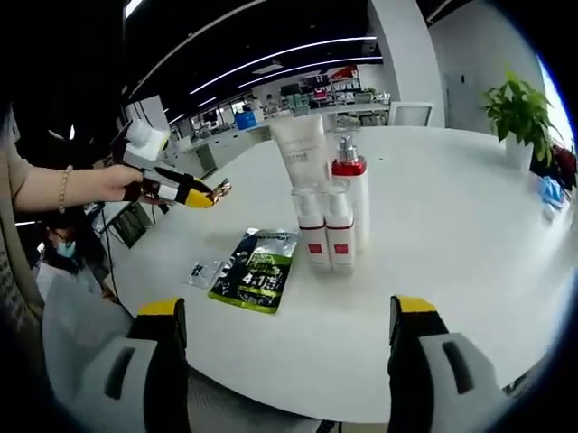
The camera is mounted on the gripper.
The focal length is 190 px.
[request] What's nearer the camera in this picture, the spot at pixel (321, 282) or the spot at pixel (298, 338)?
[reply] The spot at pixel (298, 338), by the look of it.
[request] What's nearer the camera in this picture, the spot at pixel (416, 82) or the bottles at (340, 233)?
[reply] The bottles at (340, 233), by the look of it.
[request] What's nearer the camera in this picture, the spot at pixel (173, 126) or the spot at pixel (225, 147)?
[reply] The spot at pixel (225, 147), by the look of it.
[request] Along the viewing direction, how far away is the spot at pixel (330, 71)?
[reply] It's about 4.29 metres away.
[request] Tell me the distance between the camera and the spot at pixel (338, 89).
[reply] The spot at pixel (338, 89) sits about 4.33 metres away.
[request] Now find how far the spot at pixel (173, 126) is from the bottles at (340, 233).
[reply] Straight line: 6.34 metres.
